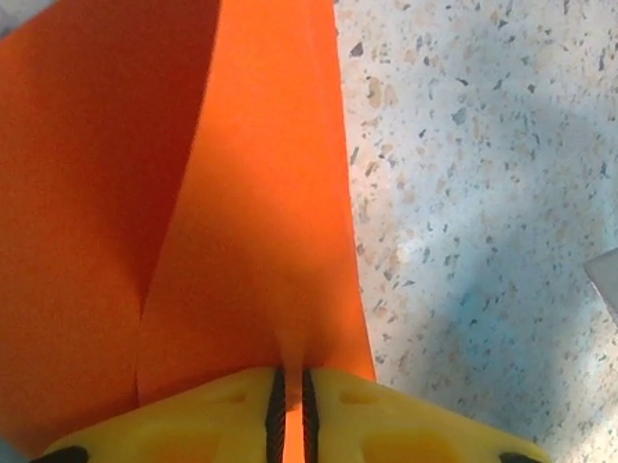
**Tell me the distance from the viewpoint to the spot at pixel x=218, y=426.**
Roughly 0.070 metres.

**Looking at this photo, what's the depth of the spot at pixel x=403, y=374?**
Roughly 0.121 metres.

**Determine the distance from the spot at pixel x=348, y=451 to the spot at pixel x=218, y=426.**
Roughly 0.017 metres.

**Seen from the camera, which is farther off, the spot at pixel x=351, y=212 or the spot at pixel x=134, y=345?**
The spot at pixel x=351, y=212.

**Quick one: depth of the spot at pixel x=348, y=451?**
Roughly 0.065 metres.

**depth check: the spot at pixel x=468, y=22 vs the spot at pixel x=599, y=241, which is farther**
The spot at pixel x=599, y=241.

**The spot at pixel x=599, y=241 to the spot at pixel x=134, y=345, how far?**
Roughly 0.147 metres.

